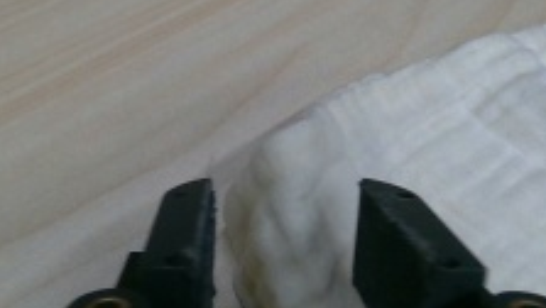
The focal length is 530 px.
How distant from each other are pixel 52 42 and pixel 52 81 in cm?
1.4

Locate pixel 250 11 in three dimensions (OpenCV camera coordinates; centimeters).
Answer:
(-0.7, -4.4, 16.9)

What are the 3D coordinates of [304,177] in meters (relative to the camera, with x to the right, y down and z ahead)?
(0.007, 0.005, 0.120)

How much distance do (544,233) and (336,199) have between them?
0.061 meters

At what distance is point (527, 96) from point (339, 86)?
2.22 inches

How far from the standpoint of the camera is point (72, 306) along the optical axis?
2.63 inches

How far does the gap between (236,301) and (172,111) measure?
5.8 cm

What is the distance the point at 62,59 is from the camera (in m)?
0.152

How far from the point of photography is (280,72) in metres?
0.158

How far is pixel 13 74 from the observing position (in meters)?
0.148

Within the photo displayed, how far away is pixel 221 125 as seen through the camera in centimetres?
14.6

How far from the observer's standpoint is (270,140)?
0.127 meters

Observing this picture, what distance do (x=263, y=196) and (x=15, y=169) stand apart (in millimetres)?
67

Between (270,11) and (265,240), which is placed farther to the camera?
(270,11)

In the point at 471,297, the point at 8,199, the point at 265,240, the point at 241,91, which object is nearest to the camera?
the point at 471,297

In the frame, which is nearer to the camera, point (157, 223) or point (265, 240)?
point (157, 223)

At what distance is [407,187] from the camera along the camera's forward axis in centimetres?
13.8

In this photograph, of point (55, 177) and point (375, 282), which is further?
point (55, 177)

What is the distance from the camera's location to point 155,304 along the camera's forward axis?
7.2 centimetres

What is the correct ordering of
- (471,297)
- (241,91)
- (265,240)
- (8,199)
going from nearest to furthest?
(471,297) → (265,240) → (8,199) → (241,91)

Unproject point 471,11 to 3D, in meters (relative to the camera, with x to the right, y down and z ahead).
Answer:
(0.064, -0.046, 0.179)

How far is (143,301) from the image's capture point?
69 mm

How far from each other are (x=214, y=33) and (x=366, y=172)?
0.067 meters
